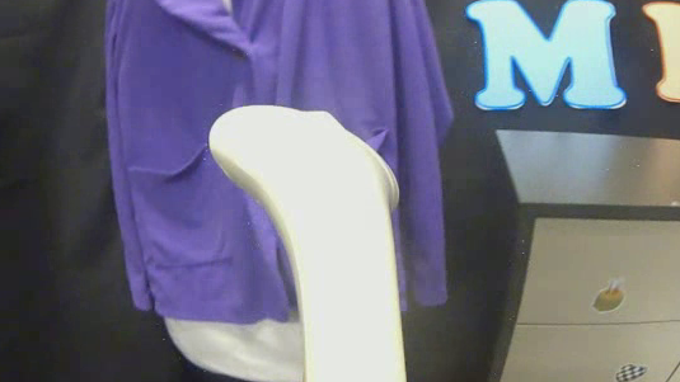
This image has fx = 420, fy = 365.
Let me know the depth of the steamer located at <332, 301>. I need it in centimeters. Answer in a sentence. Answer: The distance between the lens and the steamer located at <332, 301> is 12.1 cm.
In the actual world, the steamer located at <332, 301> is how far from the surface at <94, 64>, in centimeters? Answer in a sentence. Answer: distance from the steamer located at <332, 301> to the surface at <94, 64> is roughly 105.0 cm
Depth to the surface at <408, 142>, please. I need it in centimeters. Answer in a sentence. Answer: Measured from the camera, the surface at <408, 142> is 38.5 cm away.
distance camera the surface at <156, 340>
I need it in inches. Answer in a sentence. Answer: Looking through the camera, the surface at <156, 340> is about 39.3 in away.
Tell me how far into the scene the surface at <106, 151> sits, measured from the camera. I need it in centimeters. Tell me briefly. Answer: The surface at <106, 151> sits 91.0 cm from the camera.
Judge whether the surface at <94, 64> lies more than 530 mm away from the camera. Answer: Yes.
